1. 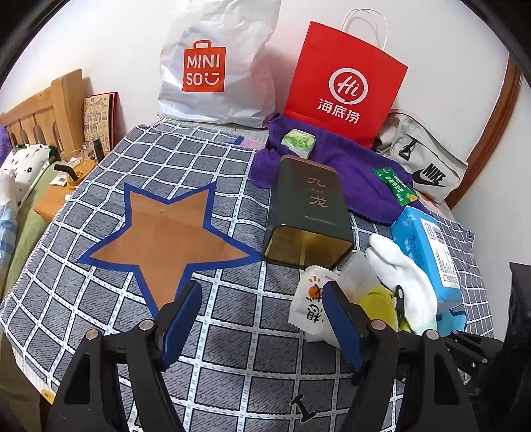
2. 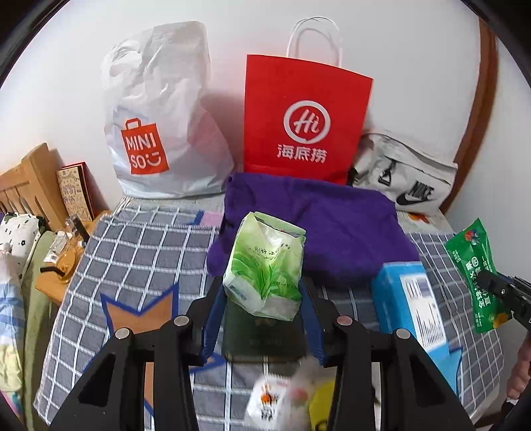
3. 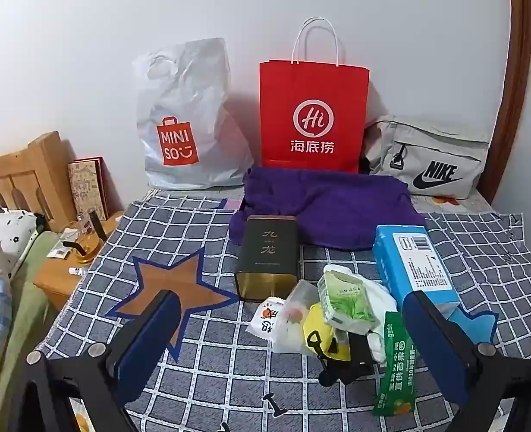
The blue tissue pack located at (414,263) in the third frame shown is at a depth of 32.3 cm.
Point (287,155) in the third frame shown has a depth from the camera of 59.0 cm.
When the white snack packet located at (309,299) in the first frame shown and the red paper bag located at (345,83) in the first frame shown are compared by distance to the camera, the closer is the white snack packet.
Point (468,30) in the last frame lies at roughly 42.7 cm from the camera.
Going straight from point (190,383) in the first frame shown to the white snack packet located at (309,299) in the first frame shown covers 12.2 cm.
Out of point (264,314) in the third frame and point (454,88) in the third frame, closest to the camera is point (264,314) in the third frame.
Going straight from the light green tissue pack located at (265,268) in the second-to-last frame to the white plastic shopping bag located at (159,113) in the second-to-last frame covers 27.0 cm.
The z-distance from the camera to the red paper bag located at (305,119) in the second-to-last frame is 32.3 cm.
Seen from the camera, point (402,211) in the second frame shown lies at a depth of 43.9 cm.
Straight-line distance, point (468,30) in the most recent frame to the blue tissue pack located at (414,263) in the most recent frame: 67.5 cm.
